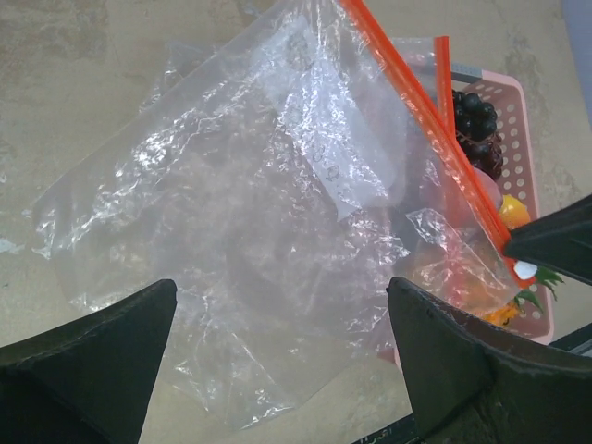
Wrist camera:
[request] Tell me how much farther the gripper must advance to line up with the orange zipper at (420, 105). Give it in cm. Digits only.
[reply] 11.8
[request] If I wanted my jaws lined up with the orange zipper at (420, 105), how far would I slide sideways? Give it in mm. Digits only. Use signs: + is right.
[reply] +82
